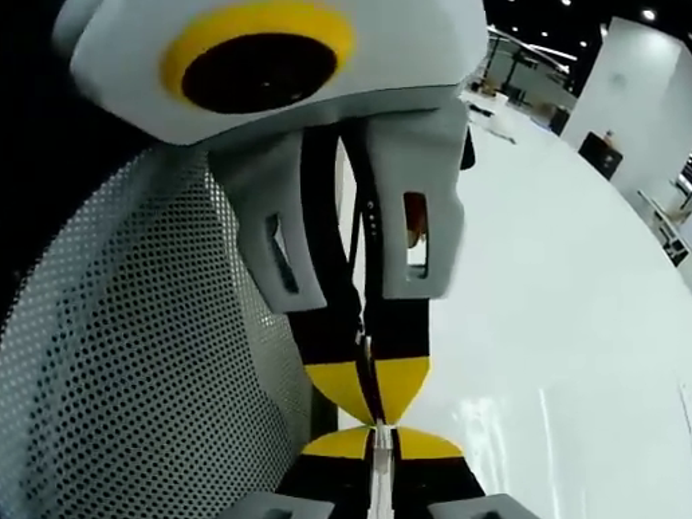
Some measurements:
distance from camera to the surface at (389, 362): 3.8 in
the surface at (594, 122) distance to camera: 61.8 in
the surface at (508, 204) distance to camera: 16.2 in
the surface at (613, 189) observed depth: 31.8 in
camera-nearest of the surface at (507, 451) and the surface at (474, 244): the surface at (507, 451)
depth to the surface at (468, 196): 15.7 in
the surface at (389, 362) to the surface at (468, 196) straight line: 14.7 in
